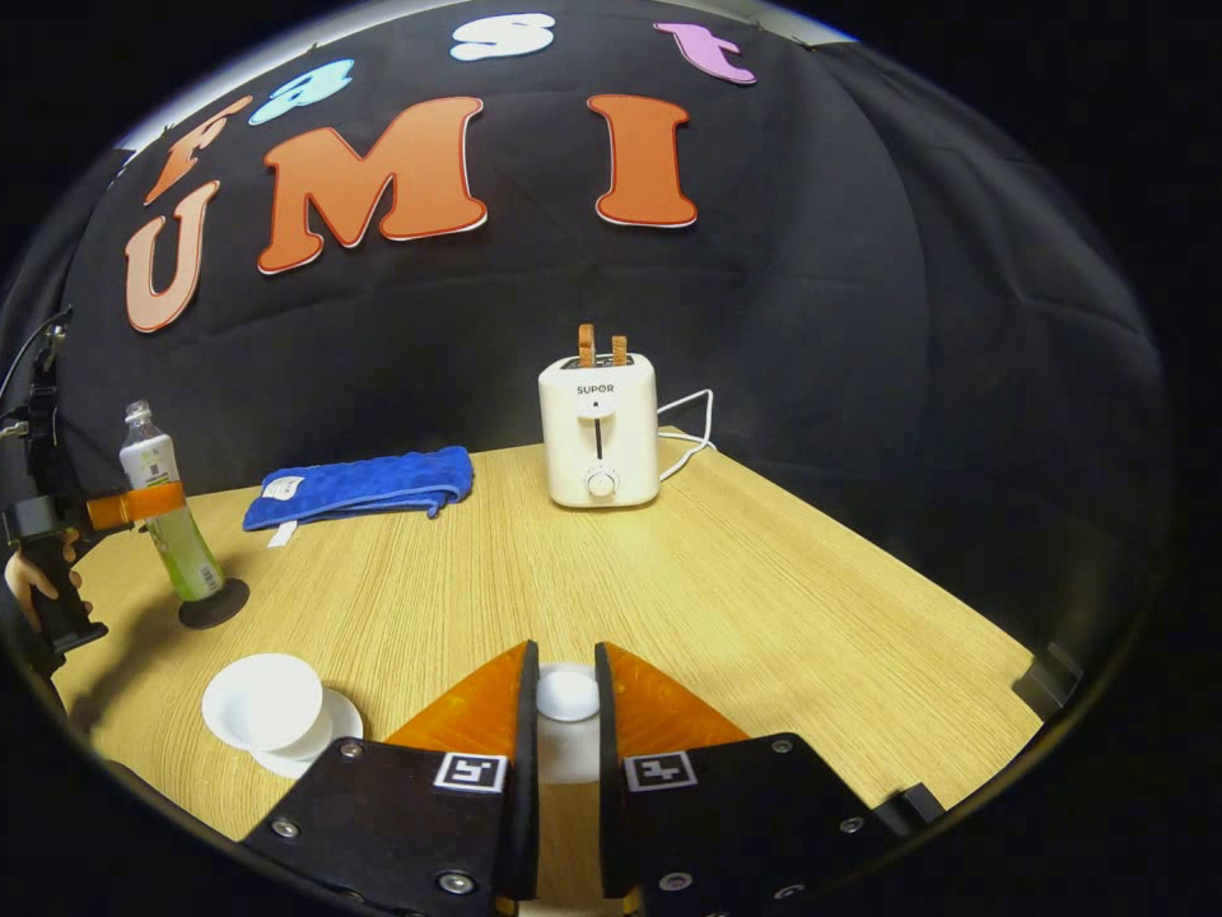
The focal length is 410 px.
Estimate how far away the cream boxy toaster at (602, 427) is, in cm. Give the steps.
Physical size ≈ 12.6 cm
Edges: (542, 432), (657, 423)
Apparent size = sqrt((657 - 542)^2 + (432 - 423)^2) = 115 px
Distance from the camera = focal length * physical size / apparent size = 410 * 12.6 / 115 = 44.9 cm
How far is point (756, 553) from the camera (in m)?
0.323
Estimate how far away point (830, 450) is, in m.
0.573
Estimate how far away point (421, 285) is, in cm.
55.3
